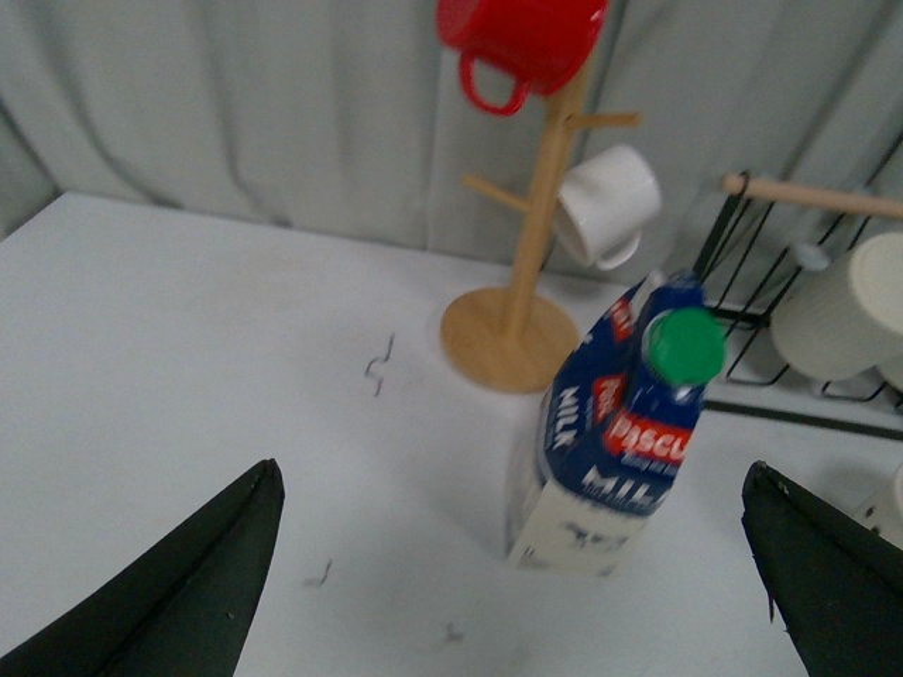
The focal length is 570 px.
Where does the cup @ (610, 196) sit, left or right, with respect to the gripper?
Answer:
right
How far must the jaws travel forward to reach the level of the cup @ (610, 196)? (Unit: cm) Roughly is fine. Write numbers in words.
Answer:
thirty-two centimetres
